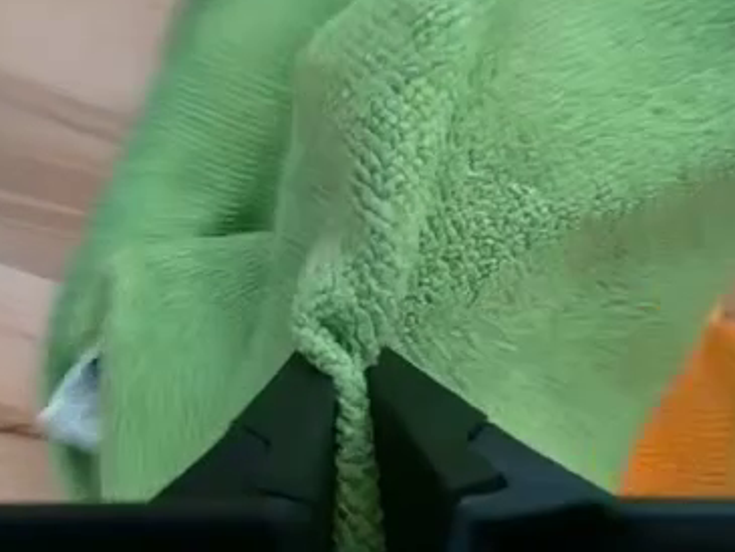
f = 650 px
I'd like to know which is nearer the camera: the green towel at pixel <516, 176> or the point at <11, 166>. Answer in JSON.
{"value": "green towel at pixel <516, 176>"}
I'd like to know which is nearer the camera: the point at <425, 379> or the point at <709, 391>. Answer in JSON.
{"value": "point at <425, 379>"}
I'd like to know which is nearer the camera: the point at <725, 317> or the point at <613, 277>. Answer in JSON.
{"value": "point at <613, 277>"}
